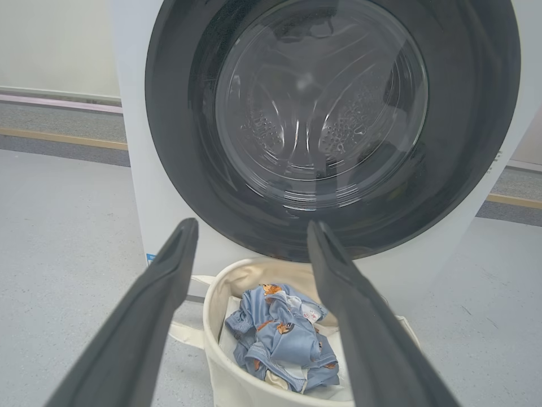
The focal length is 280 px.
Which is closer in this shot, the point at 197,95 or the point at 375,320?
the point at 375,320

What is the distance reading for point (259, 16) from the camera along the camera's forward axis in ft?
1.134

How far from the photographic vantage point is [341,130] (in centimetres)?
44.5

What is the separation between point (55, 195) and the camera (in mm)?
980

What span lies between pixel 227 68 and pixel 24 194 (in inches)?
40.59

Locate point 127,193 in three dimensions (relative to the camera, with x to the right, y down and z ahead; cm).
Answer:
(-53.8, -3.8, 102.7)

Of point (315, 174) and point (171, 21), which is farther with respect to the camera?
point (315, 174)

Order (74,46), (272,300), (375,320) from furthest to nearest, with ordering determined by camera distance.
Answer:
1. (74,46)
2. (272,300)
3. (375,320)

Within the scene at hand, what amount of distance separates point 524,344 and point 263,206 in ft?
2.497

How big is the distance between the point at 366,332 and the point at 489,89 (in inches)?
15.74

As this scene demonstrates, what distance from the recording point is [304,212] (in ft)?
1.597

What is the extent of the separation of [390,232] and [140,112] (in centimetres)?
43.9

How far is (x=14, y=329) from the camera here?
0.574 m

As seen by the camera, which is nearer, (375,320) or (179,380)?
(375,320)

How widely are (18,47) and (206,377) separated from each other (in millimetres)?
1632

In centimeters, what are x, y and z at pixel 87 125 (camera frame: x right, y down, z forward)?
(-83.7, -35.6, 122.1)

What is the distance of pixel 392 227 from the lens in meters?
0.454

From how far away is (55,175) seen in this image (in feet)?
3.555

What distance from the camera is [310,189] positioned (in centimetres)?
49.1

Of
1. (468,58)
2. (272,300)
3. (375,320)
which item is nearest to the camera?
(375,320)

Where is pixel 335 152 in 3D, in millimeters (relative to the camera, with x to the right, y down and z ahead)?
(108, -85, 467)

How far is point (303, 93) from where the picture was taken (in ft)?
1.372

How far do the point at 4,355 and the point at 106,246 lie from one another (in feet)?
1.107
